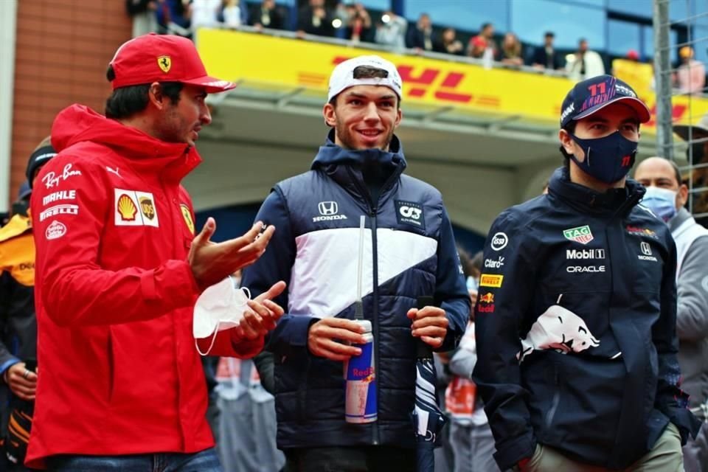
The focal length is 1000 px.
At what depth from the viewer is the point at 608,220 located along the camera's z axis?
3877mm

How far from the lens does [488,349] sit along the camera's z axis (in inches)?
148

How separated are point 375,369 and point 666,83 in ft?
12.2

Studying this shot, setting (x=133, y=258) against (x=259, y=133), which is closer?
(x=133, y=258)

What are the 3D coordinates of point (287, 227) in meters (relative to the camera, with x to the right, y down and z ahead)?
(-0.26, -0.03, 3.86)

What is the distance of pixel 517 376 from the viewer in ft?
12.2

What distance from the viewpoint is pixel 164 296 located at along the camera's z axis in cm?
296

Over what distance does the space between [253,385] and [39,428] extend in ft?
28.0

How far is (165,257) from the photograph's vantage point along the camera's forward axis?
336 centimetres

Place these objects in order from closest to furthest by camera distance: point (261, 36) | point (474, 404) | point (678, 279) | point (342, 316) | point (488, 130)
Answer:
point (342, 316), point (678, 279), point (474, 404), point (261, 36), point (488, 130)

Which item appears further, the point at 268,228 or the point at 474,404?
the point at 474,404

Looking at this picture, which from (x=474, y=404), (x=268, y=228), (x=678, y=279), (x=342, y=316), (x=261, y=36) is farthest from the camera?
(x=261, y=36)

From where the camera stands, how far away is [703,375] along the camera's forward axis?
16.8ft

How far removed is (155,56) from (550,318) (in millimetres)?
1735

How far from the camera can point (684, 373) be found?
5.07m

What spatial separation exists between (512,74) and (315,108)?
384 cm

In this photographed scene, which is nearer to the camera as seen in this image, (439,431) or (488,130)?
(439,431)

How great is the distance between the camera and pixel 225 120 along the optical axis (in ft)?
59.6

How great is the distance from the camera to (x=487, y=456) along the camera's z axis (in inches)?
295

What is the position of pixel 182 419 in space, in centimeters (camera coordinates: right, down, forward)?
(-56, 60, 330)

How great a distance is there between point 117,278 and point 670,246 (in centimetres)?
228

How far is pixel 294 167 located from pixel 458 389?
13197 millimetres

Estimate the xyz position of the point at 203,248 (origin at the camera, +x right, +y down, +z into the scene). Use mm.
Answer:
(-450, 36, 2988)
